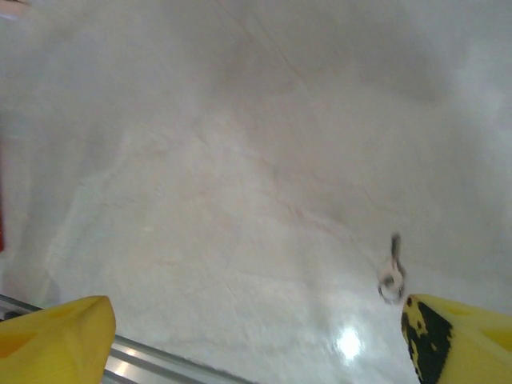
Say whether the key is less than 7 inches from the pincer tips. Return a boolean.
True
